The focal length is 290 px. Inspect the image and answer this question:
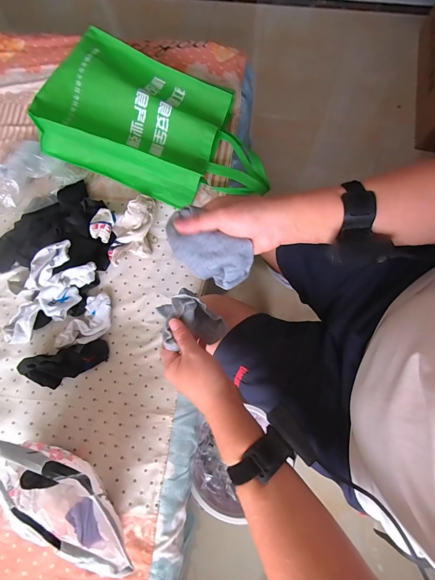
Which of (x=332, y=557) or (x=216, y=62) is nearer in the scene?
(x=332, y=557)

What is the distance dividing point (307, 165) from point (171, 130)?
27.86 inches

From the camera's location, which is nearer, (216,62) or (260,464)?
(260,464)

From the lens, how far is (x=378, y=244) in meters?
0.351

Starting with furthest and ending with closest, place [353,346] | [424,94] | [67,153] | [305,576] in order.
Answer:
[424,94]
[67,153]
[353,346]
[305,576]

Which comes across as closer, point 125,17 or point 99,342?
point 99,342

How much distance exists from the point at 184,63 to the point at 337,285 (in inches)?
25.38

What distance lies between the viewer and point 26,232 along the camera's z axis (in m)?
0.646

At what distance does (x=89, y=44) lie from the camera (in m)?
0.626

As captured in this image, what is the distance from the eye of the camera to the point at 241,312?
0.505 metres

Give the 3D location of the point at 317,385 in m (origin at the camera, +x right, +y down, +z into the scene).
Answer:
(0.147, 0.141, 0.431)

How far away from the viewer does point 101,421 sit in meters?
0.563

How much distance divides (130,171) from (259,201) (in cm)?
41.4

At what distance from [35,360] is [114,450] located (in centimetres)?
22.4

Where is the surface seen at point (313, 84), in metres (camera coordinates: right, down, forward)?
(0.443, -0.944, 1.345)

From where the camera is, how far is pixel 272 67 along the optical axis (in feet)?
4.577

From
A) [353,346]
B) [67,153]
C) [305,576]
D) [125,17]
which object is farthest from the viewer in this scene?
[125,17]

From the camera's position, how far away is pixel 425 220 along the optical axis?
1.106 feet

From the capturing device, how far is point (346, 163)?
3.787ft

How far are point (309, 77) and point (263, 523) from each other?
1633 mm

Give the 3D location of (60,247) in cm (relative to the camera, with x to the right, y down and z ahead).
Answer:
(-31.7, -8.7, 59.2)

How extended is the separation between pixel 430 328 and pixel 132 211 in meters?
0.554

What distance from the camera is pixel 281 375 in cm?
44.9
